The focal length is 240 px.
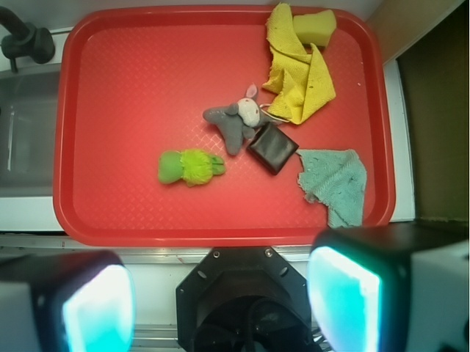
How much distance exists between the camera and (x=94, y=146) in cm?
30.4

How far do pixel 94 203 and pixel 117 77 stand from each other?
16.6 centimetres

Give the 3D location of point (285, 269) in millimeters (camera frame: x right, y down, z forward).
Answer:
(73, 105, 281)

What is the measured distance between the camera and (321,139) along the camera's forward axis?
11.93 inches

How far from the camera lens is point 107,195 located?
0.299 meters

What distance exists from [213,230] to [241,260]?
0.160 feet

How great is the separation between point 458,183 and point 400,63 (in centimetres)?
18.3

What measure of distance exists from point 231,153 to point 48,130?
9.65 inches

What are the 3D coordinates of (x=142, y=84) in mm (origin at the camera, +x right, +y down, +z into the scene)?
(-104, -123, 310)

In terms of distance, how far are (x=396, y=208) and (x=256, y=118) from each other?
217mm

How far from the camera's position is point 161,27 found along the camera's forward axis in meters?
0.315

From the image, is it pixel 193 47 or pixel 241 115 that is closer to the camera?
pixel 241 115

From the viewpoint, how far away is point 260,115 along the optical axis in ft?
0.926

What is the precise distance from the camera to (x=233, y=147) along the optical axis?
0.285 meters

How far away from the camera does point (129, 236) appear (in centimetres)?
28.6

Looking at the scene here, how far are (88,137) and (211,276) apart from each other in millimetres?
231

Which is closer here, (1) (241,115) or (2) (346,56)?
(1) (241,115)

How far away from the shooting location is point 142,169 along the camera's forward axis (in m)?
0.301

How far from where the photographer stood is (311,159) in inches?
11.78

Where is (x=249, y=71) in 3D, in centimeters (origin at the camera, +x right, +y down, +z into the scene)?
(3.5, -14.0, 31.1)
